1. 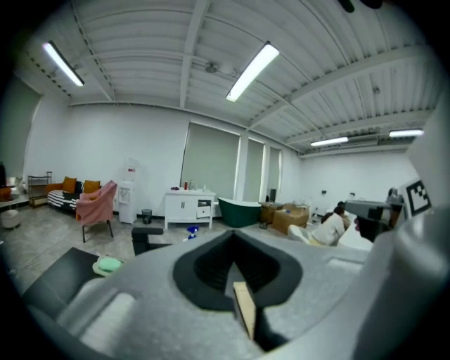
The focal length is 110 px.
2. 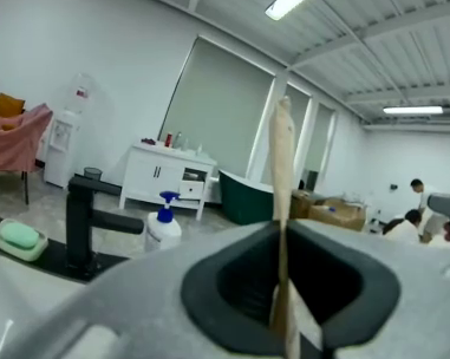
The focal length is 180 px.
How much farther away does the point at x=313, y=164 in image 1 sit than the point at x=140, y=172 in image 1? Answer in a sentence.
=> With the point at x=140, y=172 in image 1 set to zero depth, the point at x=313, y=164 in image 1 sits at 1.81 m.
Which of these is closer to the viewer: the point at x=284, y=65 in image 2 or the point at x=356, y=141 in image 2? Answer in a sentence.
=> Between the point at x=284, y=65 in image 2 and the point at x=356, y=141 in image 2, the one that comes first in depth is the point at x=284, y=65 in image 2.
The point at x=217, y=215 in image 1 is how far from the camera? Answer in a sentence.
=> Looking through the camera, the point at x=217, y=215 in image 1 is about 2.67 m away.
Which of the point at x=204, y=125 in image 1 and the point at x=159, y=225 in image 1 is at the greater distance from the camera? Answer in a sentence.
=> Depth comparison of the point at x=204, y=125 in image 1 and the point at x=159, y=225 in image 1: the farther is the point at x=204, y=125 in image 1.
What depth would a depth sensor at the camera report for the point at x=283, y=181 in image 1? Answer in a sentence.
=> The distance between the camera and the point at x=283, y=181 in image 1 comes out to 3.69 m.
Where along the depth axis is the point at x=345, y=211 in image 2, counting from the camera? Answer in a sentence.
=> From where the picture was taken, the point at x=345, y=211 in image 2 is about 2.22 m away.
